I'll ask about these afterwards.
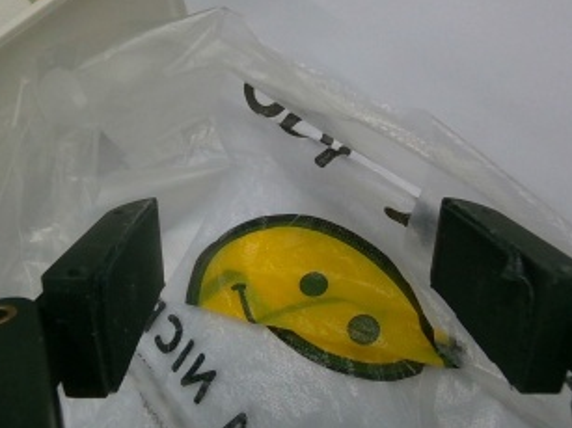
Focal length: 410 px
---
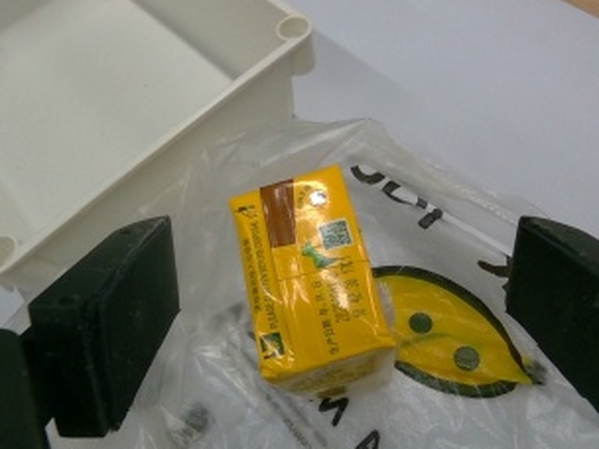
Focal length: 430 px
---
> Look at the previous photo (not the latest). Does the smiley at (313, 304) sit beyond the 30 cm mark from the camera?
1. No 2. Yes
1.
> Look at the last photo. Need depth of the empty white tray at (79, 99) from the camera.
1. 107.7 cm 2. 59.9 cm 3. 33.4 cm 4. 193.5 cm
3.
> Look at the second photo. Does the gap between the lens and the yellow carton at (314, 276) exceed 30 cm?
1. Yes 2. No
2.
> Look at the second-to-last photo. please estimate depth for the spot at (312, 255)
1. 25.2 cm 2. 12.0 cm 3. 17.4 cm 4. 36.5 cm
3.
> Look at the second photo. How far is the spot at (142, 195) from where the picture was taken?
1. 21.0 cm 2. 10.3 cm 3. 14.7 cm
1.
